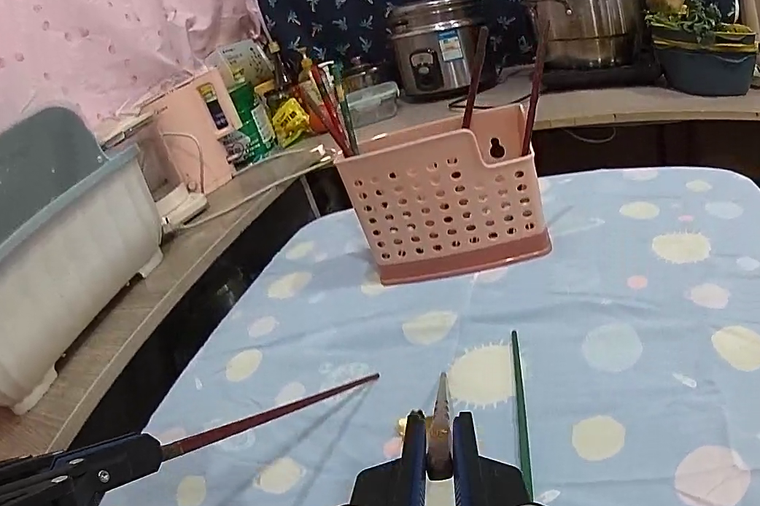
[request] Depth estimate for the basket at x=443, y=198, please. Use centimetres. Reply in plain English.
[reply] Along the camera's viewing axis, the basket at x=443, y=198 is 41 centimetres out.
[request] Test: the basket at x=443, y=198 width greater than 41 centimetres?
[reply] No
